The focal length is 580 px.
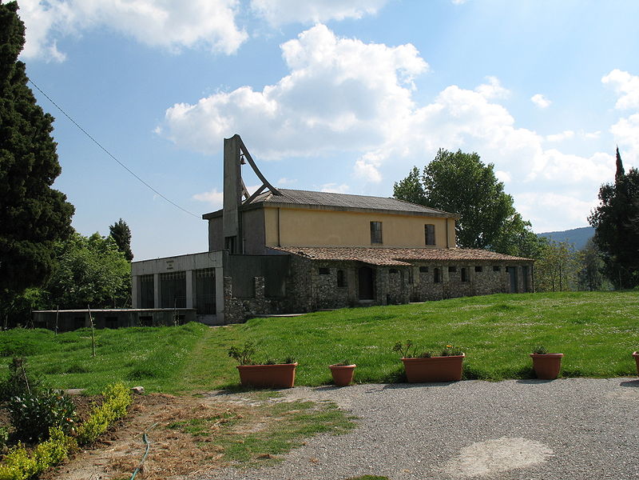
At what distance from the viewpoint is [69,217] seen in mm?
15594

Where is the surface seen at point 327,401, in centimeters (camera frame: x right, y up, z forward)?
(13, -272, 986)

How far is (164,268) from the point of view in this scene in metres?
35.5

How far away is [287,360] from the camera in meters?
11.5

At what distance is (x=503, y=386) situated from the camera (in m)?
10.4

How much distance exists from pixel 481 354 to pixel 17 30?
13.6 metres

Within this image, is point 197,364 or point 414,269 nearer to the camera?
point 197,364

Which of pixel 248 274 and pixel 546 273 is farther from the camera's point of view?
pixel 546 273

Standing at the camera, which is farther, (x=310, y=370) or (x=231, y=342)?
(x=231, y=342)

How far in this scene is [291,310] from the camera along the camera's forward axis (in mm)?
32906

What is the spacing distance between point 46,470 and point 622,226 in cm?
5163

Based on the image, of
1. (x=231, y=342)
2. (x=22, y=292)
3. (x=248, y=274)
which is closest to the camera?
(x=22, y=292)

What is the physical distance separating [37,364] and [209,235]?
999 inches

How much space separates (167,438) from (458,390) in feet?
17.1

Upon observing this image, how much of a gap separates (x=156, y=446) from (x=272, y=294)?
25508 millimetres

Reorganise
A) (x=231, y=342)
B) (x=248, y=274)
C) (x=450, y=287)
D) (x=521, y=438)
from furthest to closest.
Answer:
(x=450, y=287) > (x=248, y=274) > (x=231, y=342) > (x=521, y=438)

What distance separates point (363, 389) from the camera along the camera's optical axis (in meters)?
10.9

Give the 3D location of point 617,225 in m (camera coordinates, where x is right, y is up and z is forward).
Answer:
(25.47, 1.26, 49.88)

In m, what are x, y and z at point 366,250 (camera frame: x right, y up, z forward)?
(3.02, -0.65, 37.78)

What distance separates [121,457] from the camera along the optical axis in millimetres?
6773

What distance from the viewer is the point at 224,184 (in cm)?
3800

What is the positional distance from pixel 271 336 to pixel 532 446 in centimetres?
1365

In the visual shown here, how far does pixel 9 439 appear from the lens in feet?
24.0
